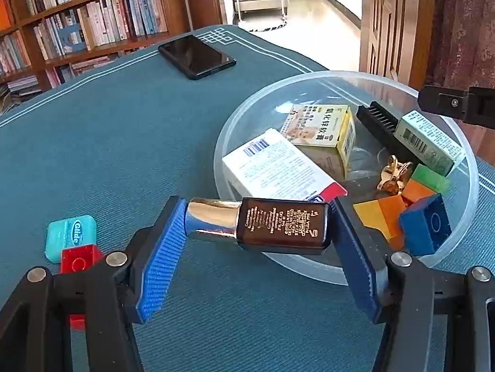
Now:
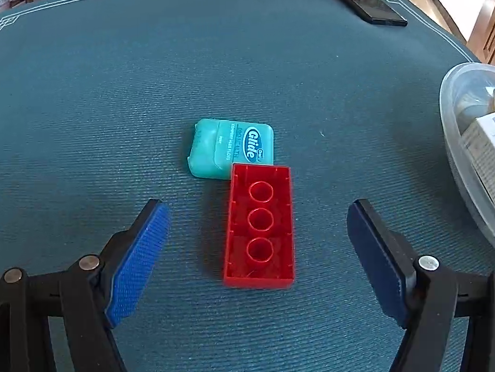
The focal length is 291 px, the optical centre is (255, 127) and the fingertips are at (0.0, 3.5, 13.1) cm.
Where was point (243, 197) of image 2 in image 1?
[70, 270]
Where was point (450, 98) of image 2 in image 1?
[228, 140]
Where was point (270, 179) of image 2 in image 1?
[83, 255]
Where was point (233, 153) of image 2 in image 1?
[65, 242]
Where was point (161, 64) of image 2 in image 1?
[40, 180]
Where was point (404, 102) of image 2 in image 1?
[208, 152]
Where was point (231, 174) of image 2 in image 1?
[62, 257]
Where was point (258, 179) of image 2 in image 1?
[76, 257]
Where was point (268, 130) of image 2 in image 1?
[88, 219]
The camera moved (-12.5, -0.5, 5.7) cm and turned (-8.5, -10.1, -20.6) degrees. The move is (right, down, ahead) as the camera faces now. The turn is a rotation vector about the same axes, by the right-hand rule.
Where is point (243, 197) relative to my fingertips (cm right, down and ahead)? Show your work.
Same point in image 1: (70, 270)
Lens distortion: too large to triangulate
Depth by eye ≈ 14.4 cm
Right of the camera = (x - centre x) · depth / focal length = (243 - 255) · 14.4 / 291 = -0.6 cm
Down from the camera = (y - centre y) · depth / focal length = (197 - 127) · 14.4 / 291 = 3.5 cm
Offset = (right, down, depth) - fingertips = (-0.6, 3.5, 14.4) - (0.0, 3.5, 13.1) = (-0.6, 0.0, 1.3) cm
Between the fingers? maybe
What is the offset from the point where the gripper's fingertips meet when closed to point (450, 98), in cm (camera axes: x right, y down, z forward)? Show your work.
Same point in image 1: (228, 140)
Lens distortion: too large to triangulate
Depth by eye ≈ 18.4 cm
Right of the camera ≈ 14.8 cm
Down from the camera ≈ -2.2 cm
Offset = (right, down, depth) - fingertips = (14.8, -2.2, 18.4) - (0.0, 3.5, 13.1) = (14.8, -5.7, 5.3) cm
Between the fingers? no
